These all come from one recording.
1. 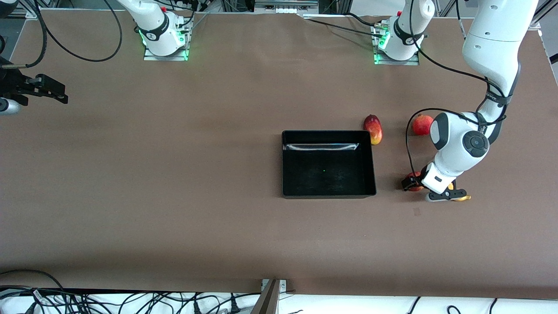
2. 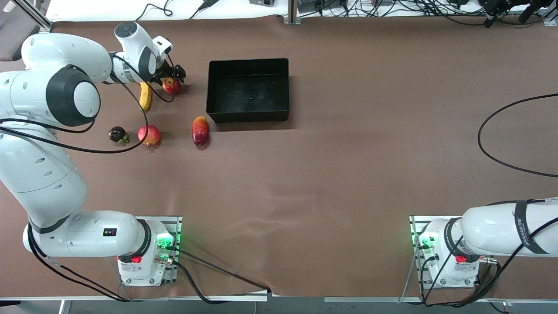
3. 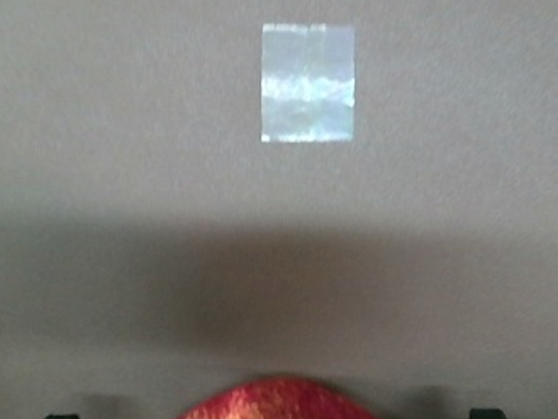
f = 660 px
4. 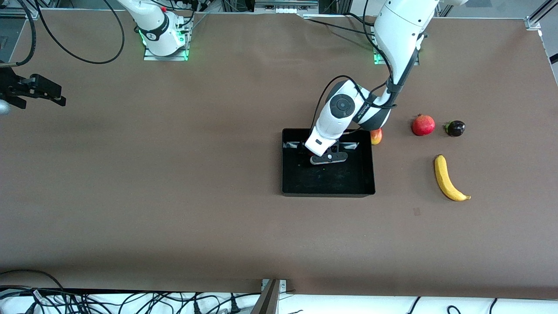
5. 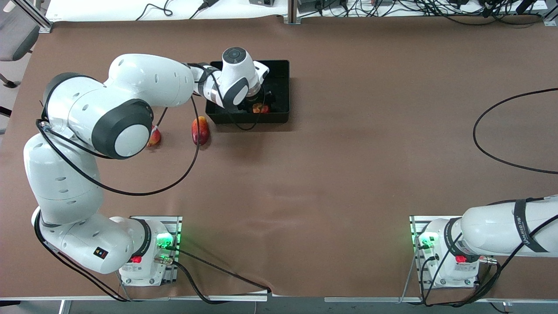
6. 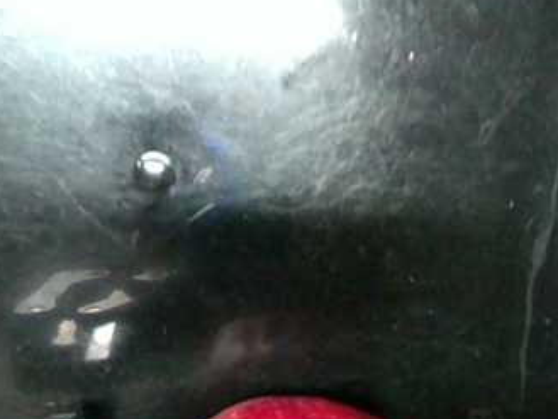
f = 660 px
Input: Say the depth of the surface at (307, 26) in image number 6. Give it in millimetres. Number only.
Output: 151
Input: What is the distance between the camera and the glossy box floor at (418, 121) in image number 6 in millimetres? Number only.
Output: 157
